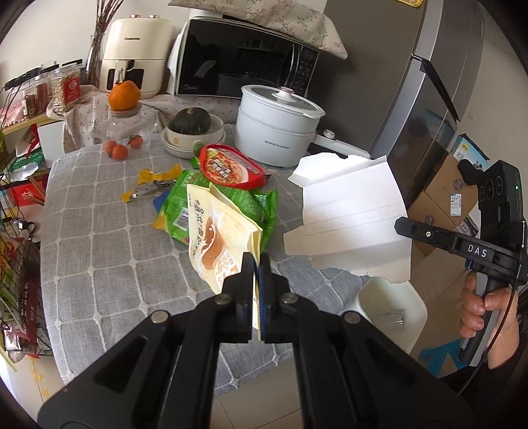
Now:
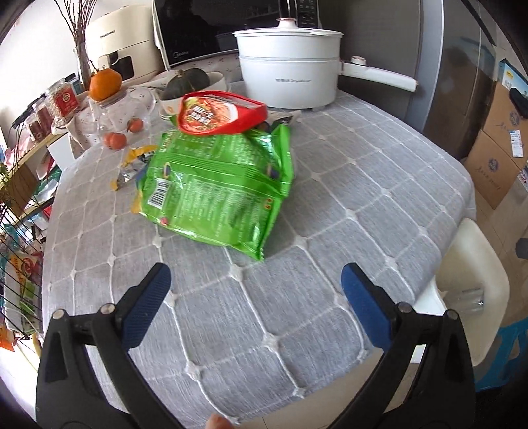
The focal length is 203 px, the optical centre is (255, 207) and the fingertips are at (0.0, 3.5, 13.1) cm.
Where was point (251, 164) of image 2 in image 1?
[253, 213]
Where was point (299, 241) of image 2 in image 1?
[273, 263]
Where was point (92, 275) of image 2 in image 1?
[115, 273]
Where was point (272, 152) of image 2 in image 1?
[265, 207]
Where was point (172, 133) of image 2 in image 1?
[193, 173]
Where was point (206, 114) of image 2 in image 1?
[224, 169]
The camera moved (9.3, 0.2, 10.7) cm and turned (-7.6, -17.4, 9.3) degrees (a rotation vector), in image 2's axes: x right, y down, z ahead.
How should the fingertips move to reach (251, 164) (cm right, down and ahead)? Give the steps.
In image 1: (253, 213)
Lens distortion: small
With the camera's turn undone = (253, 213) rotated by (7.6, 17.4, -9.3) degrees = (315, 181)
Disparity in x = 315 - 251 = 64 px
Pixels from centre = 315 - 255 = 60 px
Depth = (focal length * move right - pixels from centre * move ahead) / disparity = (203 * 9.3 - 60 * 10.7) / 64 = (1887.9 - 642) / 64 = 1245.9 / 64 = 19.5 cm
Right of the camera = (x - centre x) * depth / focal length = (251 - 255) * 19.5 / 203 = -0.4 cm
Down from the camera = (y - centre y) * depth / focal length = (164 - 207) * 19.5 / 203 = -4.1 cm
From the fingertips = (right, down, depth) - fingertips = (-0.4, -4.1, 19.5) - (0.0, 3.5, 13.1) = (-0.4, -7.6, 6.4) cm
Between the fingers? no
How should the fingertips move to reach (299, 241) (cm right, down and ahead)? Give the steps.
In image 1: (273, 263)
Lens distortion: small
With the camera's turn undone = (273, 263) rotated by (7.6, 17.4, -9.3) degrees = (345, 229)
Disparity in x = 345 - 299 = 46 px
Pixels from centre = 345 - 255 = 90 px
Depth = (focal length * move right - pixels from centre * move ahead) / disparity = (203 * 9.3 - 90 * 10.7) / 46 = (1887.9 - 963) / 46 = 924.9 / 46 = 20.1 cm
Right of the camera = (x - centre x) * depth / focal length = (299 - 255) * 20.1 / 203 = 4.4 cm
Down from the camera = (y - centre y) * depth / focal length = (241 - 207) * 20.1 / 203 = 3.4 cm
From the fingertips = (right, down, depth) - fingertips = (4.4, 3.4, 20.1) - (0.0, 3.5, 13.1) = (4.4, -0.1, 7.0) cm
Between the fingers? no
